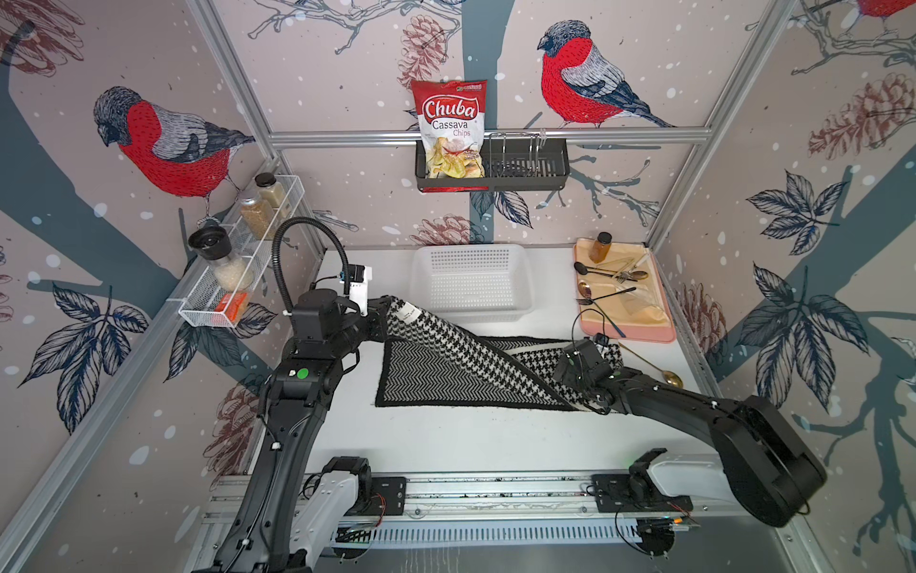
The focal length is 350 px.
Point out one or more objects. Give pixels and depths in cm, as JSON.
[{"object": "black spoon on tray", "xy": [579, 268], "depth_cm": 115.0}, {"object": "amber bottle on tray", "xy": [599, 250], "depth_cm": 114.6}, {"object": "copper spoon on tray", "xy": [583, 288], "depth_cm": 108.1}, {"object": "iridescent spoon on tray", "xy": [636, 273], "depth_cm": 113.1}, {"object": "beige cutting board", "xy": [626, 286], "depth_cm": 111.1}]
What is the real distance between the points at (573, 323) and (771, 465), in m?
0.365
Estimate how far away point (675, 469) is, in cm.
58.2
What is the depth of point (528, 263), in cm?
105.6
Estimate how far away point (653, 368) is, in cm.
93.2
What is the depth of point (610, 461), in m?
0.792
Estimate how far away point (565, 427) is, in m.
0.843
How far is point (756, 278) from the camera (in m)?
0.823
